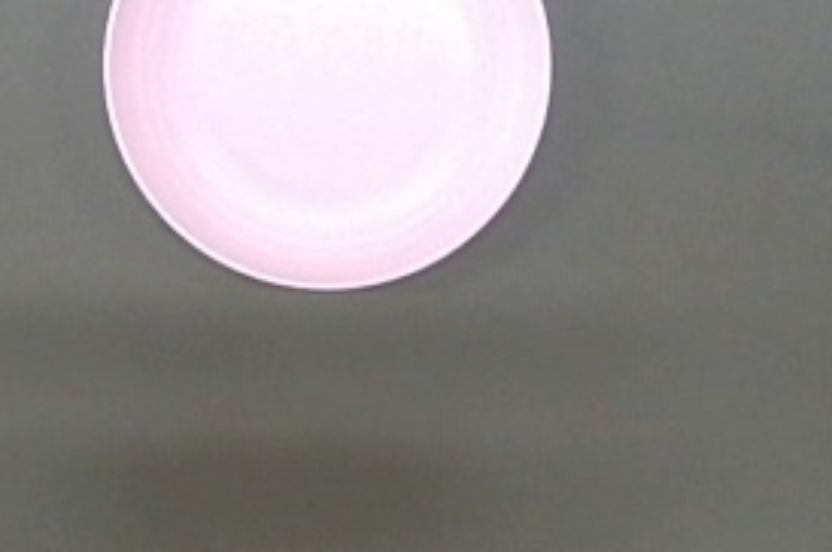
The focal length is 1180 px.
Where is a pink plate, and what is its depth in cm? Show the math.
Pixel: (329, 25)
Opposite edges: (104, 66), (548, 66)
Apparent size = 548 − 104 = 444 px
Real size ≈ 19.8 cm
Distance from the camera = focal length × real size ÷ apparent size = 1180 × 19.8 ÷ 444 = 52.6 cm
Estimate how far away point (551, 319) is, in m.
0.556
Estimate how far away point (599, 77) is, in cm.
54.6
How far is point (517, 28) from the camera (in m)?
0.528
